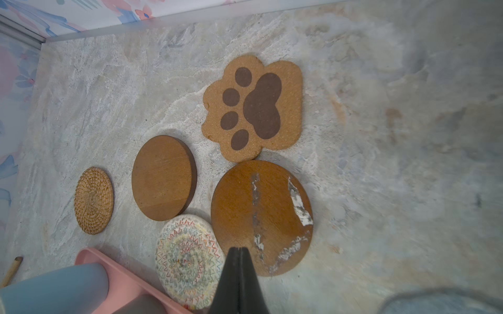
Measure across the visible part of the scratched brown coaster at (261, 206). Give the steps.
Real span ≈ 10.9 cm
Edges: (217, 185), (308, 246)
Apparent span = sqrt((308 - 217)^2 + (246 - 185)^2) = 110 px
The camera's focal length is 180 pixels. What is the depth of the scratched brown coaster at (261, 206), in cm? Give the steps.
Distance from the camera = focal length * real span / apparent span = 180 * 10.9 / 110 = 17.8 cm
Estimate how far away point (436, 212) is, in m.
0.137
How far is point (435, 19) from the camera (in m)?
0.147
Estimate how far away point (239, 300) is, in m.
0.063
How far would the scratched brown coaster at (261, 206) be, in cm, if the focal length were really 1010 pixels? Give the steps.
Distance from the camera = focal length * real span / apparent span = 1010 * 10.9 / 110 = 100.1 cm
